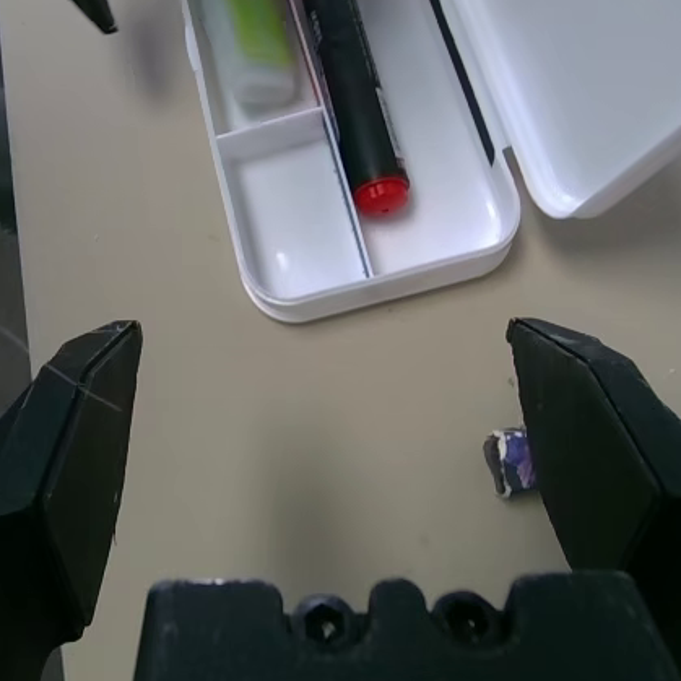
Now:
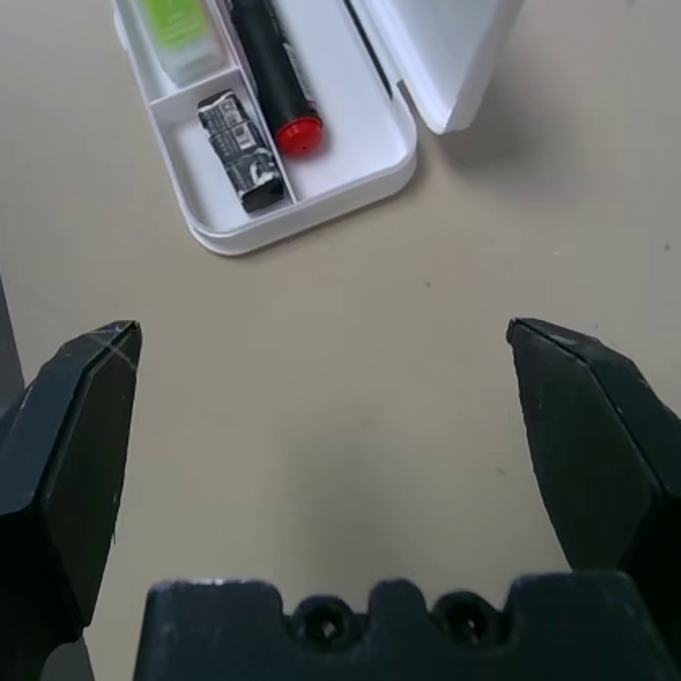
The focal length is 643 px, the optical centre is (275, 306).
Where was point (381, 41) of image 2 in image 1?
[488, 99]
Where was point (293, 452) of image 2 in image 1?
[337, 564]
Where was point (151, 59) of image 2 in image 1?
[223, 85]
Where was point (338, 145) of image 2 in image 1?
[425, 212]
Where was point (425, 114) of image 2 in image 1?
[533, 191]
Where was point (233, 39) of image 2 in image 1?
[317, 75]
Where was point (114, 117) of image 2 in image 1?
[173, 145]
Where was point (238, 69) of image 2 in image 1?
[320, 110]
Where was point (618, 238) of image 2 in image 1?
out of view
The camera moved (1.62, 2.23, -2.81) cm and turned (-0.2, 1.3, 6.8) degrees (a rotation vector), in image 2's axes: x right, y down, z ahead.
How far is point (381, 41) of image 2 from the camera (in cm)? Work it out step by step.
Match in image 1: (488, 99)
Lens distortion: small
Corrected for the turn = (488, 99) rotated by (0.2, -1.3, -6.8) degrees = (446, 75)
Shift in x = 446 - 381 = 65 px
Pixels from centre = 446 - 275 = 171 px
Depth = (focal length * move right - pixels from centre * move ahead) / shift = (643 * 1.62 - 171 * (-2.81)) / 65 = (1041.66 - (-480.51)) / 65 = 1522.17 / 65 = 23.4 cm
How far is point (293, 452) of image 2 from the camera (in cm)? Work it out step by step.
Match in image 1: (337, 564)
Lens distortion: small
Corrected for the turn = (337, 564) rotated by (0.2, -1.3, -6.8) degrees = (352, 553)
Shift in y = 553 - 452 = 101 px
Pixels from centre = 553 - 306 = 247 px
Depth = (focal length * move down - pixels from centre * move ahead) / shift = (643 * 2.23 - 247 * (-2.81)) / 101 = (1433.89 - (-694.07)) / 101 = 2127.96 / 101 = 21.1 cm
